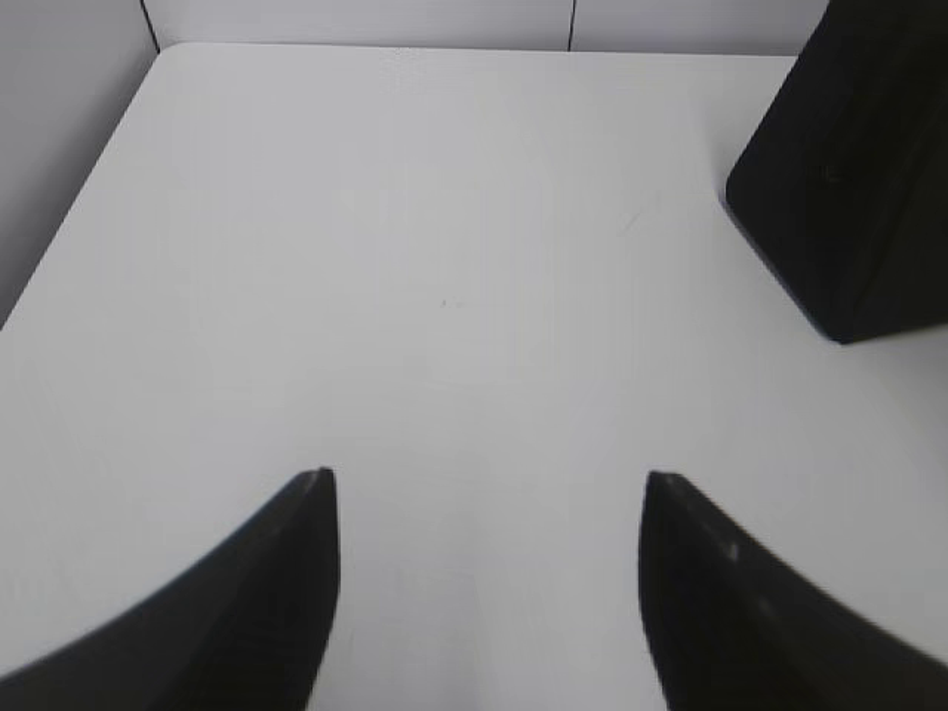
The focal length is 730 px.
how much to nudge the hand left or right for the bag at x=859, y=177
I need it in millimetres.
217 millimetres to the right to line up with the bag at x=859, y=177.

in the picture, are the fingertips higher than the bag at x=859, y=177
No.

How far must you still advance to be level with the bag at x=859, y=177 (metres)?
Something like 0.326 metres.

